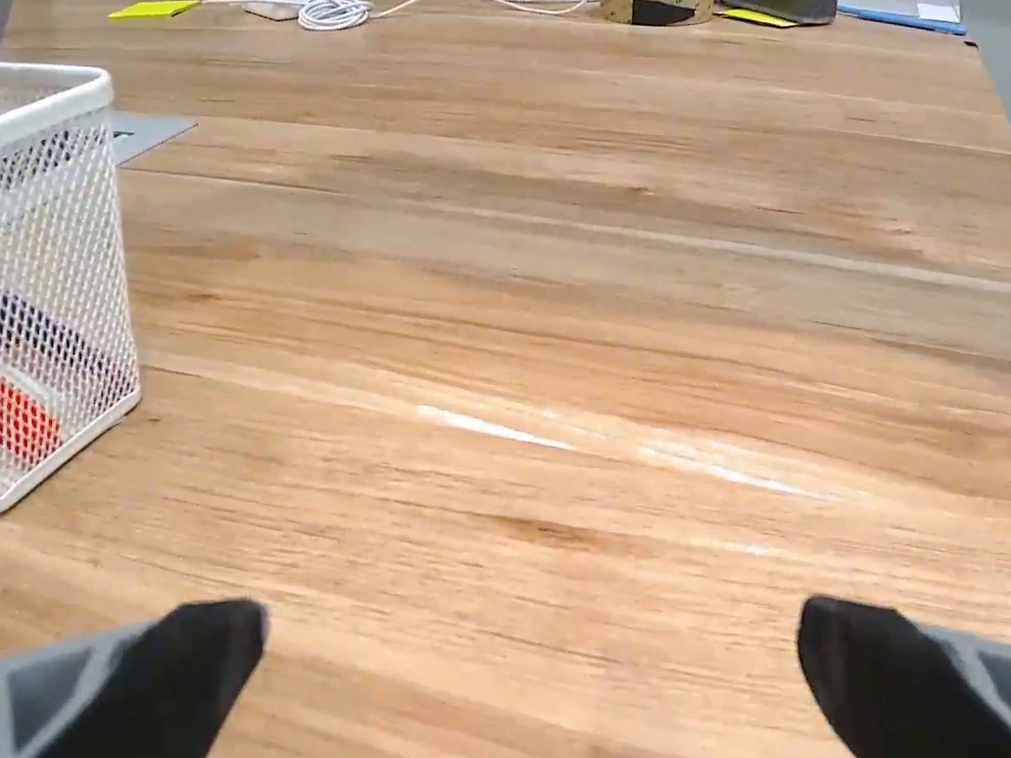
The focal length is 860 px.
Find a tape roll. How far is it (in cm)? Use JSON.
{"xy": [635, 4], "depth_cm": 80.1}
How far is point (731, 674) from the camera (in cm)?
20.1
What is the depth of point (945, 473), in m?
0.261
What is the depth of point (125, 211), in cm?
42.7
